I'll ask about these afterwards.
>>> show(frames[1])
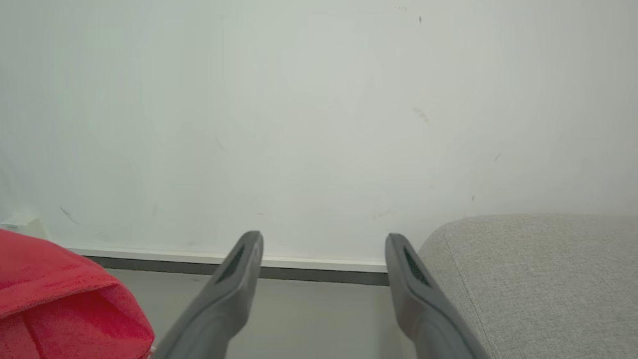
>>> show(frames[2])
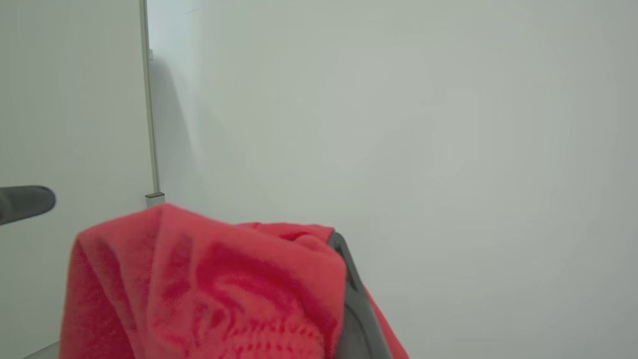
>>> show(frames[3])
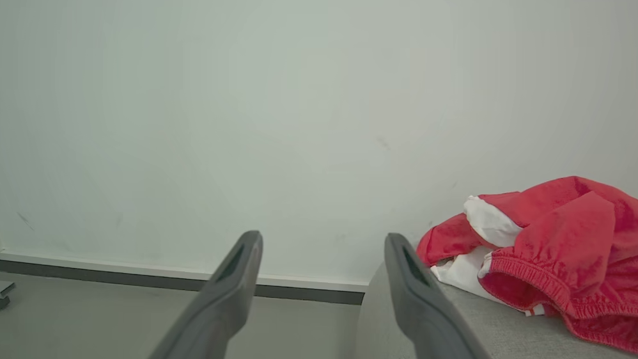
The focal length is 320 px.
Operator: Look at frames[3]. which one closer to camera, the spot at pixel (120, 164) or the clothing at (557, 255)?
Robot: clothing at (557, 255)
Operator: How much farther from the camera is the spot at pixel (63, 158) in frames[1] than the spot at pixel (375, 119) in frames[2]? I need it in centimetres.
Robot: 13.5
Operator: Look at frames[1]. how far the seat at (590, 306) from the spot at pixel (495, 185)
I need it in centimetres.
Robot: 44.2
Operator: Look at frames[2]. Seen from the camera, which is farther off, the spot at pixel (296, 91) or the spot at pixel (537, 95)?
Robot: spot at pixel (296, 91)
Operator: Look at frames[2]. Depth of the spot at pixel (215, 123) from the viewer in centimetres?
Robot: 75.1
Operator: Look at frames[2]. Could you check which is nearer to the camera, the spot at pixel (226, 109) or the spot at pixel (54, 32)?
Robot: spot at pixel (54, 32)
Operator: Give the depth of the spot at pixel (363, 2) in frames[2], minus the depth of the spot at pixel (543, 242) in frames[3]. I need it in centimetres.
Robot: 34.9
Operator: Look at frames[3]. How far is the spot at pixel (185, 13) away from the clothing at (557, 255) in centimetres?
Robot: 69.8
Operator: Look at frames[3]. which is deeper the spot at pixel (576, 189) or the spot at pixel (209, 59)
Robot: spot at pixel (209, 59)
